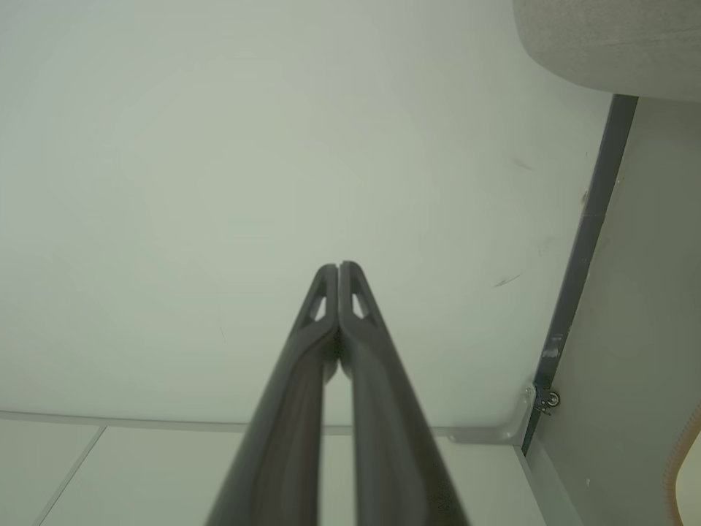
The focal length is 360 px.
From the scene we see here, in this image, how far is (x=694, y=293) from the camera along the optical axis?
0.605m

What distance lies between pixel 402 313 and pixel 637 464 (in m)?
0.563

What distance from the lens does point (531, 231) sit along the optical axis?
0.837m

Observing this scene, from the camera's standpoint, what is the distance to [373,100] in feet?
2.329

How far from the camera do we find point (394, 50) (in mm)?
676

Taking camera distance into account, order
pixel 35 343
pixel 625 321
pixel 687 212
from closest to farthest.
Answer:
pixel 687 212, pixel 625 321, pixel 35 343

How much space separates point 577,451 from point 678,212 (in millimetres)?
607

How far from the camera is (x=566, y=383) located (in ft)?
3.121

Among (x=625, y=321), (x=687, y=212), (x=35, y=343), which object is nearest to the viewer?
(x=687, y=212)

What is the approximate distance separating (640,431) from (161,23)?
118.0 cm

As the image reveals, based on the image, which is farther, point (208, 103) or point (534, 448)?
point (534, 448)

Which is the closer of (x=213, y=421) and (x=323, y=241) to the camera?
(x=323, y=241)

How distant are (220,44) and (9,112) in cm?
46.7

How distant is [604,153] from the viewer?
75.8cm

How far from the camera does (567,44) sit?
375mm

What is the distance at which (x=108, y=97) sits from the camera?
2.208 feet

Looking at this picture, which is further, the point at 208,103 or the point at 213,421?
the point at 213,421

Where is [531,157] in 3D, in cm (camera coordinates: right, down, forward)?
(36.4, -21.3, 76.5)

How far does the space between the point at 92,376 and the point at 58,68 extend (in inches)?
32.61

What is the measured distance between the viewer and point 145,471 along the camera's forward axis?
36.09 inches

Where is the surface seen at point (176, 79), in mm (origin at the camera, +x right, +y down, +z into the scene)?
(-329, -347, 668)

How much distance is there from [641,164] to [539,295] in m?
0.339

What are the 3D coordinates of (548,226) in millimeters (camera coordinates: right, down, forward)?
(436, -79, 833)
